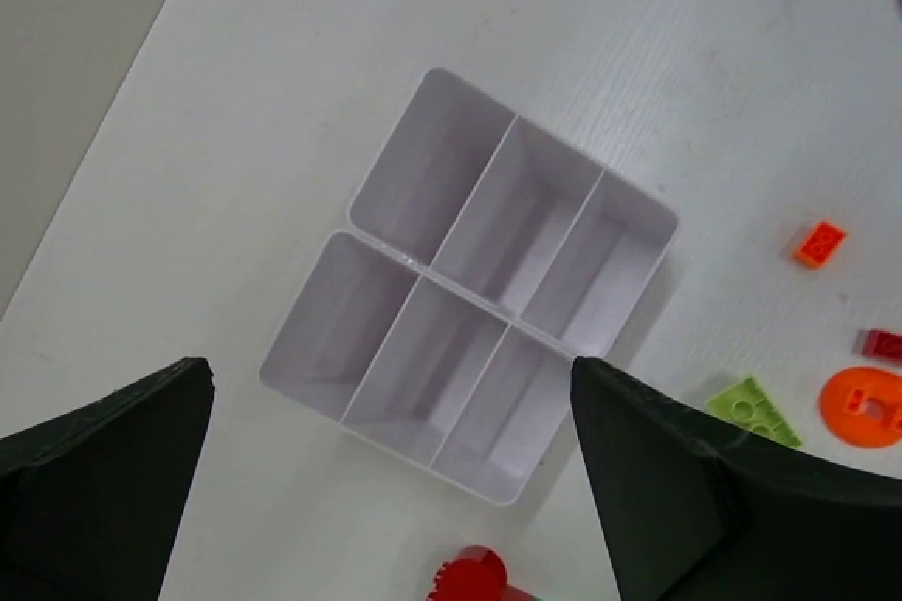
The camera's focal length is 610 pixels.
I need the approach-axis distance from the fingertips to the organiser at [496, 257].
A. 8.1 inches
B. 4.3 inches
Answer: A. 8.1 inches
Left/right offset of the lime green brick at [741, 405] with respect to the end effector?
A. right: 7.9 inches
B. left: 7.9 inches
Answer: A. right: 7.9 inches
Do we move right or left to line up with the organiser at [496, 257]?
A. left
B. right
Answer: B. right
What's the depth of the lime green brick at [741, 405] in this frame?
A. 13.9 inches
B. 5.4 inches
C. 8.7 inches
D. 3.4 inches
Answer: A. 13.9 inches
